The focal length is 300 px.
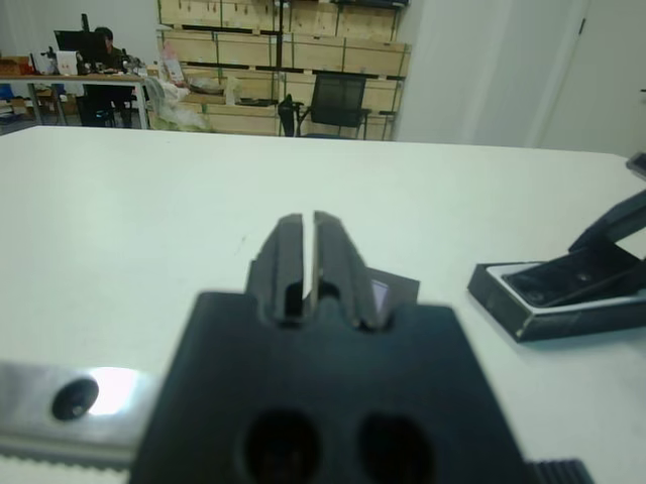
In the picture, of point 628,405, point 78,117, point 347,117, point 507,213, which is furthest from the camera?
point 78,117

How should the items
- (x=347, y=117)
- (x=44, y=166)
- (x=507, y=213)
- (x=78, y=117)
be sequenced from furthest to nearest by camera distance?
(x=78, y=117) → (x=347, y=117) → (x=44, y=166) → (x=507, y=213)

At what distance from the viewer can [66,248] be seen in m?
0.222

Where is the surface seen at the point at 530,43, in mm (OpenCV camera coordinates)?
(1601, -1422, 2071)

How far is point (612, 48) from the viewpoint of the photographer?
1.755 metres

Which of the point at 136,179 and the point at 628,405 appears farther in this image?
the point at 136,179

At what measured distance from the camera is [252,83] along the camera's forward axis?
7.244 feet

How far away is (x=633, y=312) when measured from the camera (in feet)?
0.546

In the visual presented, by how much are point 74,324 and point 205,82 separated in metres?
2.465

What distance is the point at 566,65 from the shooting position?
209.8 cm

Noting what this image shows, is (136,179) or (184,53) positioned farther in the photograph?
(184,53)

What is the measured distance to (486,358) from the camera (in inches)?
5.89

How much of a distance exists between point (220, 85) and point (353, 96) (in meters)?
0.988

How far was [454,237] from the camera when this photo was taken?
0.265m

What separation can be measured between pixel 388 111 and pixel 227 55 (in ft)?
4.223

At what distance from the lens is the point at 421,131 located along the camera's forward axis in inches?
95.77

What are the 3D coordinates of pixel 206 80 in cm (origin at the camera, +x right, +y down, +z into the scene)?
(-72.8, -120.5, 219.3)

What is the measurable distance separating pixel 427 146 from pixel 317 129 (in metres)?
1.718

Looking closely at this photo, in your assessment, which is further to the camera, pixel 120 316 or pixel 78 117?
pixel 78 117

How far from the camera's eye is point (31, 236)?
0.773ft

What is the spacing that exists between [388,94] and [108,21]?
2.832m

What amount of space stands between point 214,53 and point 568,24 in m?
2.505

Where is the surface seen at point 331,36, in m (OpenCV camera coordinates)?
(0.191, -1.503, 2.159)
